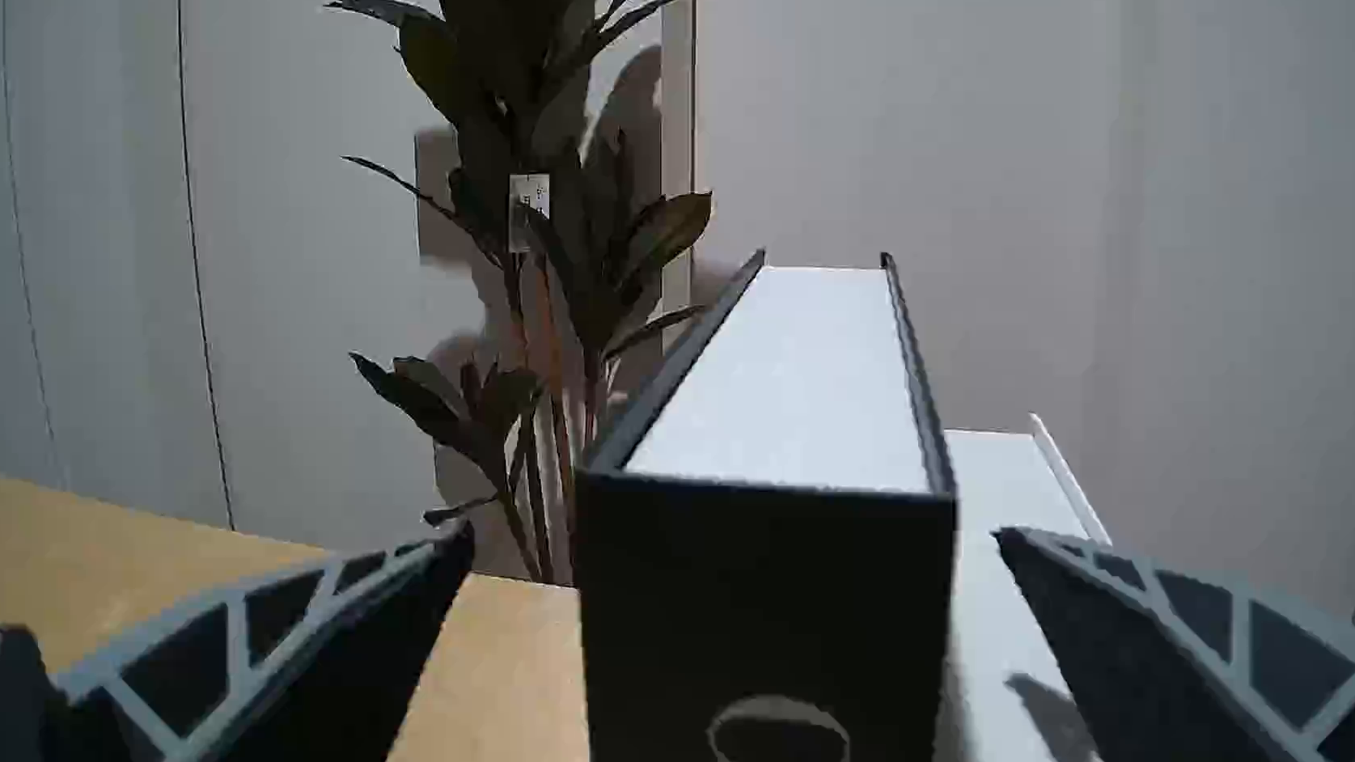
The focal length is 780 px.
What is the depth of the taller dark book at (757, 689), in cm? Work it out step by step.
Actual size ≈ 3.9 cm
Edges: (587, 689), (939, 689)
Size in pixels = 939 - 587 = 352 px
Distance from the camera = focal length * actual size / size in pixels = 780 * 3.9 / 352 = 8.6 cm
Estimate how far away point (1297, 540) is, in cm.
126.7
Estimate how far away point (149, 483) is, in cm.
178.9
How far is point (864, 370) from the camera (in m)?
0.126
